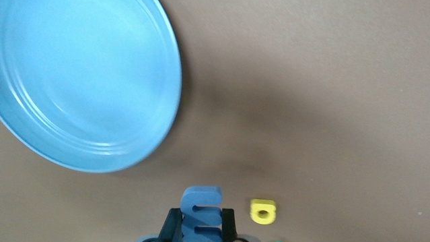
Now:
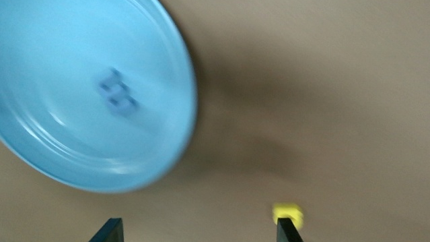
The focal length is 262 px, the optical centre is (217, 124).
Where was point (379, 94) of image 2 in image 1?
[353, 98]
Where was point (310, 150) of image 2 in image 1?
[288, 147]
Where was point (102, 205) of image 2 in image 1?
[87, 190]
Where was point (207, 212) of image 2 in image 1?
hidden
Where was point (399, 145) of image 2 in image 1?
[370, 148]
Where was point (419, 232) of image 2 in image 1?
[387, 236]
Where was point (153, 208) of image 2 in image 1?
[136, 195]
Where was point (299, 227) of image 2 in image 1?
[274, 224]
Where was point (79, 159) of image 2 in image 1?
[69, 140]
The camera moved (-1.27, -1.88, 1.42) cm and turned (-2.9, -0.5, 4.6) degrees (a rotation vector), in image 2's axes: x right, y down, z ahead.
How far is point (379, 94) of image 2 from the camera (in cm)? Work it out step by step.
Same point in image 1: (353, 98)
Lens distortion: small
With the camera's turn undone = (353, 98) rotated by (2.9, 0.5, -4.6) degrees = (354, 73)
Disparity in x = 354 - 379 = -25 px
Pixels from centre = 354 - 217 = 137 px
Depth = (focal length · move right - pixels from centre · move ahead) / disparity = (262 · (-1.27) - 137 · 1.42) / (-25) = (-332.74 - 194.54) / (-25) = -527.28 / (-25) = 21.1 cm
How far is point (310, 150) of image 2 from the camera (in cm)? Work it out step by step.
Same point in image 1: (288, 147)
Lens distortion: small
With the camera's turn undone = (288, 147) rotated by (2.9, 0.5, -4.6) degrees = (291, 128)
Disparity in y = 128 - 150 = -22 px
Pixels from centre = 128 - 124 = 4 px
Depth = (focal length · move down - pixels from centre · move ahead) / disparity = (262 · (-1.88) - 4 · 1.42) / (-22) = (-492.56 - 5.68) / (-22) = -498.24 / (-22) = 22.6 cm
